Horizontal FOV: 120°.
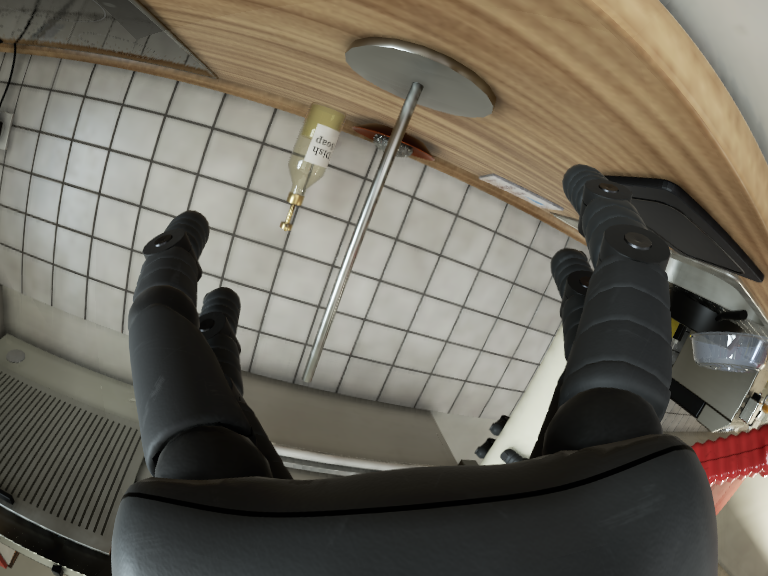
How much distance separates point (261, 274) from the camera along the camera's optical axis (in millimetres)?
705

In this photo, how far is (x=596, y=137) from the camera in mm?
226

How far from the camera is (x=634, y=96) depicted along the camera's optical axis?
143 millimetres

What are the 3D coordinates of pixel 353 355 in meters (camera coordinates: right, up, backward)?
(-0.068, -0.152, -0.814)

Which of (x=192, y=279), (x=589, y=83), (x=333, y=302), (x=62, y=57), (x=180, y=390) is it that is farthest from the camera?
(x=62, y=57)

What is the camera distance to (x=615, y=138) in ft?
0.683

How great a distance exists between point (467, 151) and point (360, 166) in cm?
24.0

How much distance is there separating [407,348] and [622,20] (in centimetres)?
77.8

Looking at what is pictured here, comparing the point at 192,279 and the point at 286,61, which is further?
the point at 286,61

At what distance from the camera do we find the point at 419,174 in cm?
70.6

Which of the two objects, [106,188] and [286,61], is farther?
[106,188]

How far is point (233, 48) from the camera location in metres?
0.331

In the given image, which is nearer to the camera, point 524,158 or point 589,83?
point 589,83

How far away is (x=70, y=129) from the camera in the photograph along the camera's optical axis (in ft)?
1.663

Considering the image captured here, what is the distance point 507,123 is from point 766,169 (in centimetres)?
22.7

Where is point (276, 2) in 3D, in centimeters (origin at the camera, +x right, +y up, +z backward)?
(-7.3, 19.5, -19.1)

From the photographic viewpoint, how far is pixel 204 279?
2.237 feet

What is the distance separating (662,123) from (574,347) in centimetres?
18.3

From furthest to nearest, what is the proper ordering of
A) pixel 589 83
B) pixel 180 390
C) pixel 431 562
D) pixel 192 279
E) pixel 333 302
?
pixel 333 302
pixel 589 83
pixel 192 279
pixel 180 390
pixel 431 562

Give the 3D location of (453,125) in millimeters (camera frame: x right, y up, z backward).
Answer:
(80, 187, -391)

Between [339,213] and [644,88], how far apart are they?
61.0 centimetres

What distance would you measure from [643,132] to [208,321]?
0.841 feet

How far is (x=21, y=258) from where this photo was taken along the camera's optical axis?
21.79 inches
